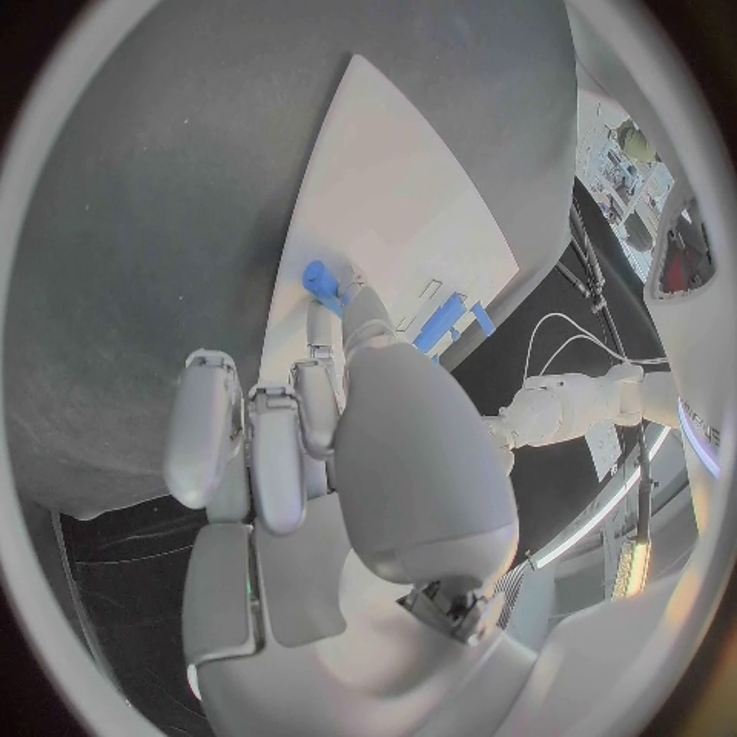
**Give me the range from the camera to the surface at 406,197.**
The scene depth at the surface at 406,197 is 10.0cm.

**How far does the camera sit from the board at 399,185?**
The board at 399,185 appears at a camera distance of 9.2cm.

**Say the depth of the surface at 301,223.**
Measured from the camera, the surface at 301,223 is 8.5cm away.

